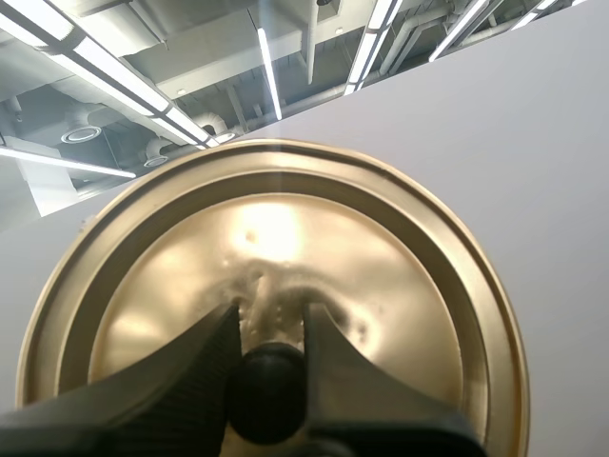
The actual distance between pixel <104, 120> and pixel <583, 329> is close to 2.90 m.
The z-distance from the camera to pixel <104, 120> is 2.53 m.
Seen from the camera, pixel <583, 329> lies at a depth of 0.27 m.
